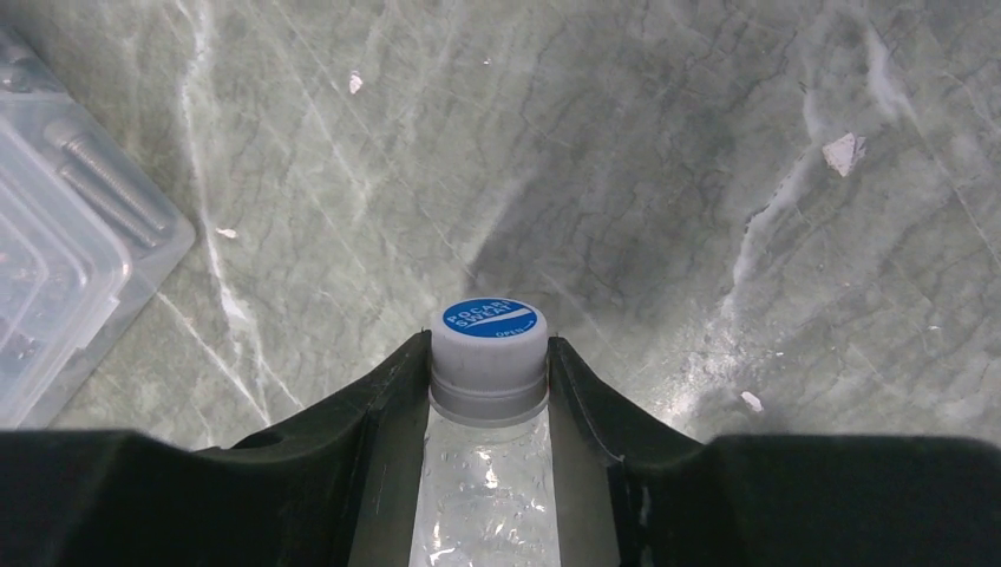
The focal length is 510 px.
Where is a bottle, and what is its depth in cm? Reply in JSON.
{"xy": [484, 522], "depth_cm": 19.8}
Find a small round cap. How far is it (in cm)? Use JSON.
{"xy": [488, 331], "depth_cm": 12.5}
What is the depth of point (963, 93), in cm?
11.6
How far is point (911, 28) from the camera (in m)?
0.11
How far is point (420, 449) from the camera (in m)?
0.12
